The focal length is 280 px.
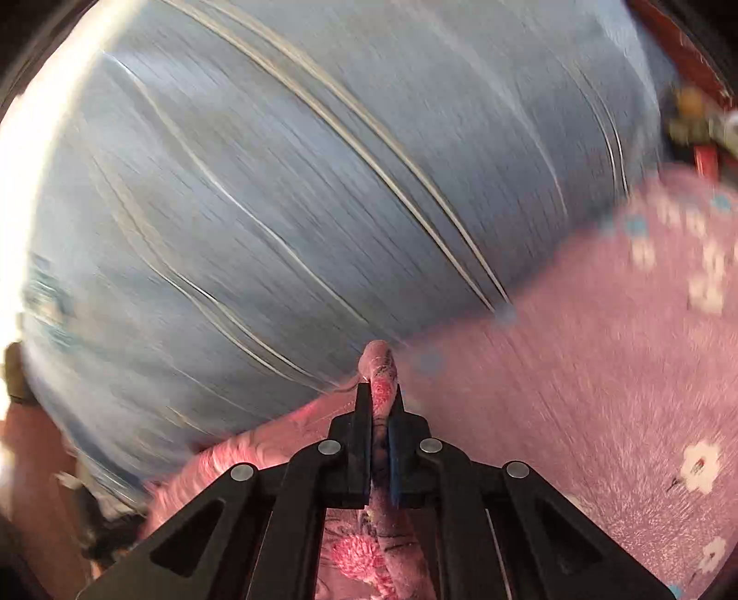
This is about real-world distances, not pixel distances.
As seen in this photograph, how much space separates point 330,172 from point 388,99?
0.165ft

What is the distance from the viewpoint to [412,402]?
0.546 feet

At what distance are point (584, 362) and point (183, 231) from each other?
0.242m

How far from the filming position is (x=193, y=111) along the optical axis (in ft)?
0.362

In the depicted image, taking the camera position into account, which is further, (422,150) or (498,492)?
(422,150)

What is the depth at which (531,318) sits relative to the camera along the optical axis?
0.152 meters

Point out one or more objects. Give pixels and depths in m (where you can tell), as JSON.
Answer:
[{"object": "pink flowered sheet", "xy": [600, 369], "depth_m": 0.106}, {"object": "floral garment", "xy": [381, 365]}, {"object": "blue plaid blanket", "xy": [277, 208], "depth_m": 0.143}]

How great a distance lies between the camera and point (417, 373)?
0.179 metres

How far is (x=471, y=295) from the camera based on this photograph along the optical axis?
0.177 meters

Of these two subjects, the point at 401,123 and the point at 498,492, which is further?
the point at 401,123

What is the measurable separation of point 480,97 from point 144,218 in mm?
221

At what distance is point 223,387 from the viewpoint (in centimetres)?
21.2

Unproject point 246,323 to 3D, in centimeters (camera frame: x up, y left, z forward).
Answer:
(-0.8, 8.6, 18.0)

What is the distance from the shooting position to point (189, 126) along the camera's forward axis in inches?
4.51

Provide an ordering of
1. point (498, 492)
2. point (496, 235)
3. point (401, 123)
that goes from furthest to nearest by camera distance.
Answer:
1. point (496, 235)
2. point (401, 123)
3. point (498, 492)

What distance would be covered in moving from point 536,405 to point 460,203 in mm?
115

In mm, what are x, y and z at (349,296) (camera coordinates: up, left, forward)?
(10, 14, 173)

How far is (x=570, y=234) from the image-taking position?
0.516ft
